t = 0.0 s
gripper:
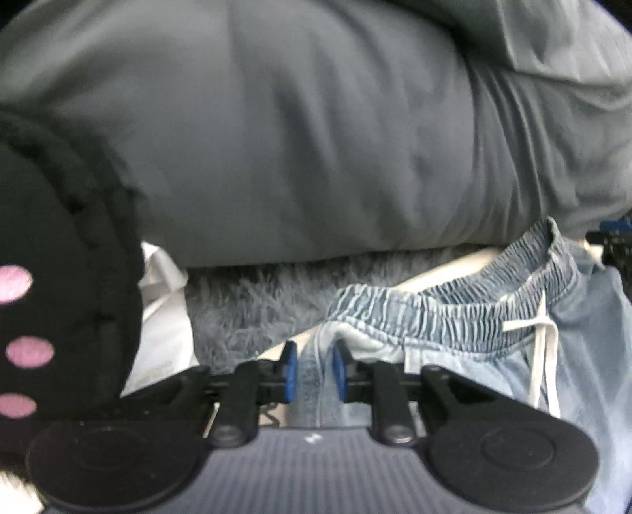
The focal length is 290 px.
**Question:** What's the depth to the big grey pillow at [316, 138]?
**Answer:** 14.0 centimetres

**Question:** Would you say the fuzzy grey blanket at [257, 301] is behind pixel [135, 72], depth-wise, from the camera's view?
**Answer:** Yes

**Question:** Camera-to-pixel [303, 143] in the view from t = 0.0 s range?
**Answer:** 14.0 centimetres

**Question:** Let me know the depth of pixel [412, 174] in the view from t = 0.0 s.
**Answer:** 17.4 centimetres

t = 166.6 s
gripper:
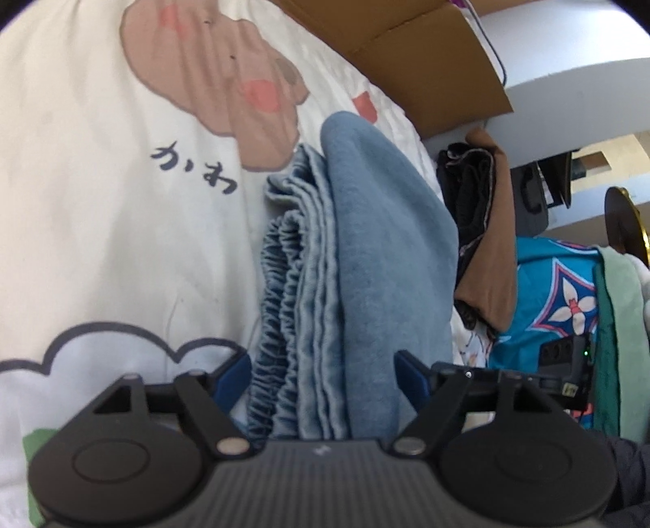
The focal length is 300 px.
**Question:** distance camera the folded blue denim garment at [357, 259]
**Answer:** 12.9 centimetres

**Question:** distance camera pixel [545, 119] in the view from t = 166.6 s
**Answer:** 42.7 centimetres

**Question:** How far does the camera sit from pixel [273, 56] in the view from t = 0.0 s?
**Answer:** 10.8 centimetres

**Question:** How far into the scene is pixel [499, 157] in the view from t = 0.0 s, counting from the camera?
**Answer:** 19.2 centimetres

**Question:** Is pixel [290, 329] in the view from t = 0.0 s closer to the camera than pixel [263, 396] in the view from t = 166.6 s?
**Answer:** No

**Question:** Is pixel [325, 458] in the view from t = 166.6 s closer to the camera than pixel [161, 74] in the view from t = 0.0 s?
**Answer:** Yes

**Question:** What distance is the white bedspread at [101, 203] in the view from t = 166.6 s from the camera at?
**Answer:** 9.7 centimetres

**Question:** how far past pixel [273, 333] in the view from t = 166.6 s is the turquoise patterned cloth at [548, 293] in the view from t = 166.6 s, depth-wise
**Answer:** 38.4 centimetres

